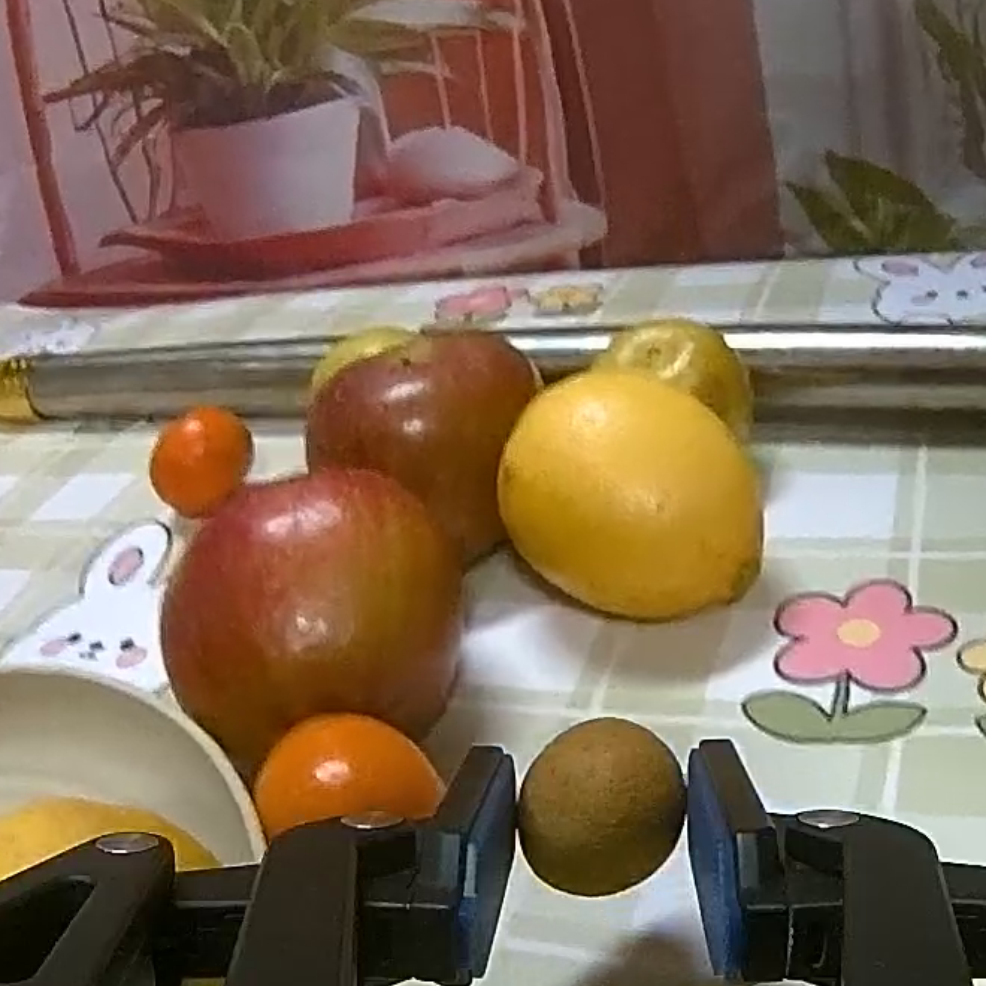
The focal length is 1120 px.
> Scanning the image like a line of English text, which would you come to first, the lemon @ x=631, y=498 or the dark red apple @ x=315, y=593?
The dark red apple
> Pulling the dark red apple to centre it in the picture: is the leading edge its right or left side?
Right
